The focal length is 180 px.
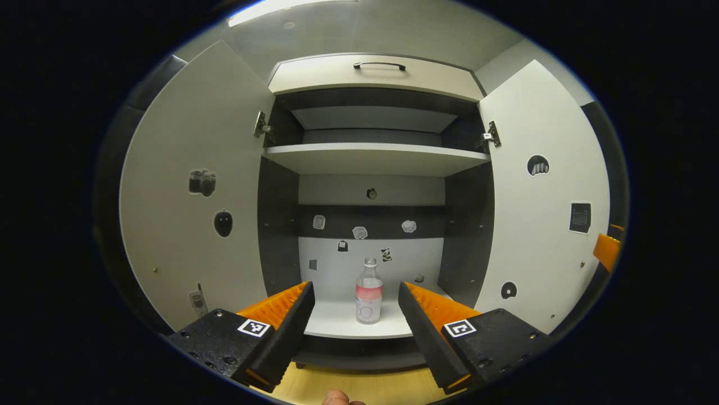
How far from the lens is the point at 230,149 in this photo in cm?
20.7

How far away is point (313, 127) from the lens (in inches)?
21.35

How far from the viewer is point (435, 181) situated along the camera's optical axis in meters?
0.534

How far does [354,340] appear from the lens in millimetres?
283

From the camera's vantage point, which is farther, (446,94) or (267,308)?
(446,94)

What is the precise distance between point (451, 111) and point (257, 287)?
2.070ft

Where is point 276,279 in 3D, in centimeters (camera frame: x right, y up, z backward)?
(-19.7, -20.0, -36.2)

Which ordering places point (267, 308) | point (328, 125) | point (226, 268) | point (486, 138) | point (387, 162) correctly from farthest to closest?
point (328, 125)
point (387, 162)
point (486, 138)
point (226, 268)
point (267, 308)

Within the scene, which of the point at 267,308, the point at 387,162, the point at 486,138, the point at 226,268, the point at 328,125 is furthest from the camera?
the point at 328,125

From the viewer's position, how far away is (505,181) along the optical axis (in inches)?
9.57

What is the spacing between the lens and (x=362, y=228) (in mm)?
540

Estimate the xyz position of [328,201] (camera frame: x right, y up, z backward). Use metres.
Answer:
(-0.096, 0.014, -0.548)

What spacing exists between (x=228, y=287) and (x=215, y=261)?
5.3 centimetres

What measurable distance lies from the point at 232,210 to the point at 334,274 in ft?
1.382

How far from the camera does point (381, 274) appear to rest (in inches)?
21.25

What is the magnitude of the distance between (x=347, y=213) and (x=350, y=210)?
0.047 feet

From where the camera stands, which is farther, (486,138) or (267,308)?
(486,138)

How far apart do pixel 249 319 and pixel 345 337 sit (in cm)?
32.6

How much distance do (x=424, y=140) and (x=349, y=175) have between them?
28.8 centimetres

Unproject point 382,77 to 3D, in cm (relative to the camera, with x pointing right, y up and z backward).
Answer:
(5.0, 31.6, -29.4)

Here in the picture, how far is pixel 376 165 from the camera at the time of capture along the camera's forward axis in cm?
42.3

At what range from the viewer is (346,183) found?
544mm

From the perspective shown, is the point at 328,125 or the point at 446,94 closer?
the point at 446,94
